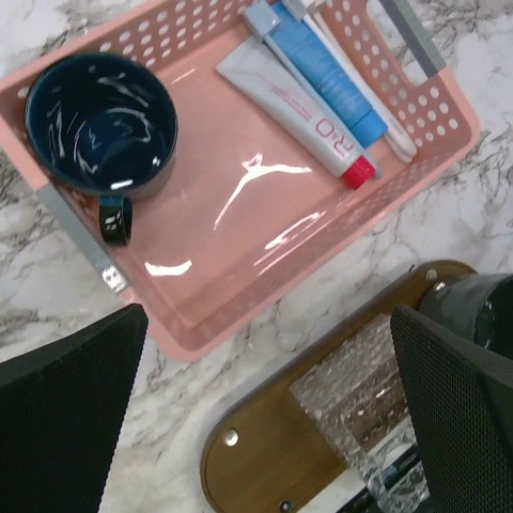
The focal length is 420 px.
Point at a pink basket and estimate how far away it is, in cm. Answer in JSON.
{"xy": [238, 224], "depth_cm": 36.4}
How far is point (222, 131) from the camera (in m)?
0.362
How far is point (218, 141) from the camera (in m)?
0.361
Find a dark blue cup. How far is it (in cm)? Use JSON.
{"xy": [102, 123], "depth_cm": 31.8}
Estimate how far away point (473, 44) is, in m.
0.432
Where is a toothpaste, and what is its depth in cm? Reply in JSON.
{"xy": [251, 66], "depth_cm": 35.9}
